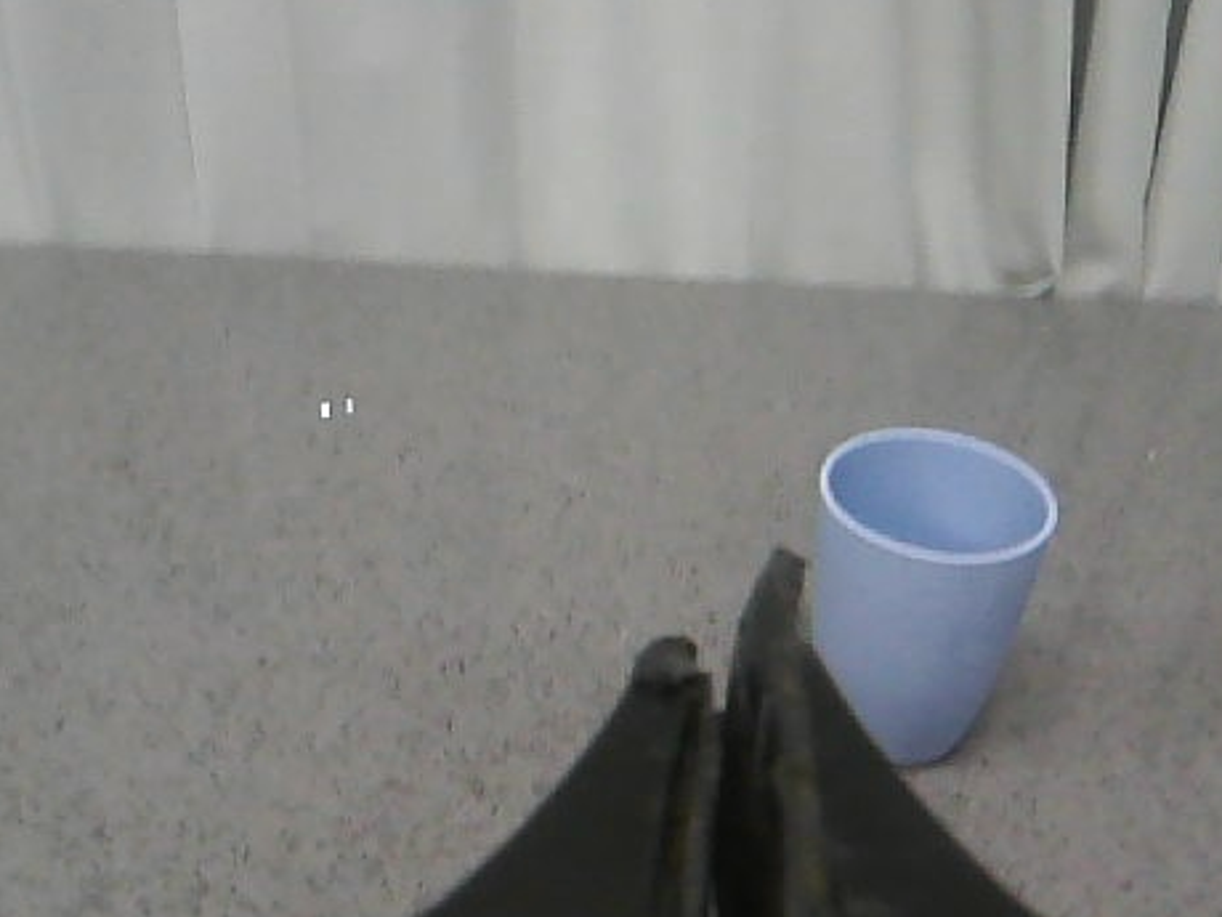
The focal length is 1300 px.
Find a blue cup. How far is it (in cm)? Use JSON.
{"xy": [939, 522], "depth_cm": 47.4}
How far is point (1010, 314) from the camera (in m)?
0.81
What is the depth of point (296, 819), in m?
0.43
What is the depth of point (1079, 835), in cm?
44.9
